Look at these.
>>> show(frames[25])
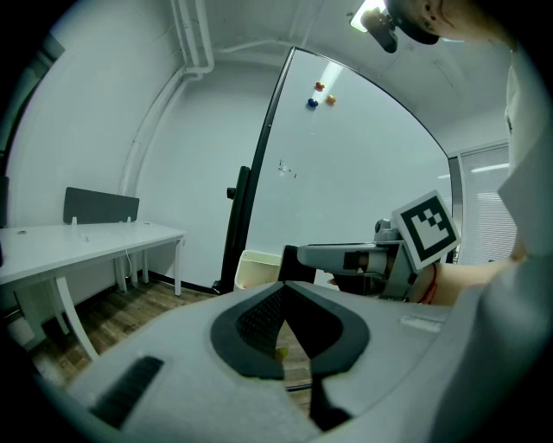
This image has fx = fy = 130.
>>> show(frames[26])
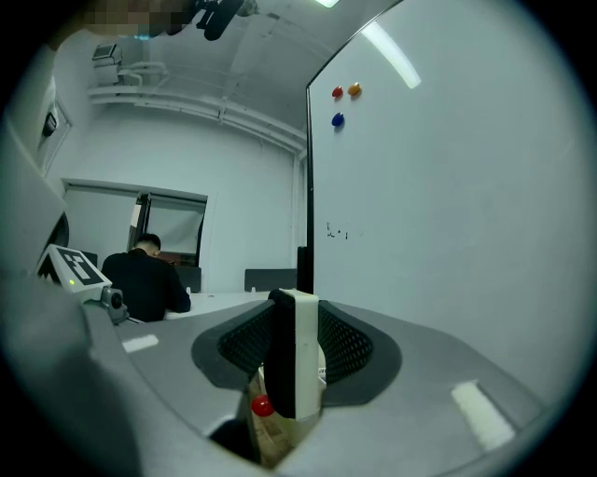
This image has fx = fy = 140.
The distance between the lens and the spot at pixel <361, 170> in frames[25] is 0.302 meters.
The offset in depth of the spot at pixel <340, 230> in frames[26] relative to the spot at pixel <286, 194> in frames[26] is -1.749 meters.
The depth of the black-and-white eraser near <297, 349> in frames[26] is 0.090 meters.
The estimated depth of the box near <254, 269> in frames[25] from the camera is 0.219 meters.
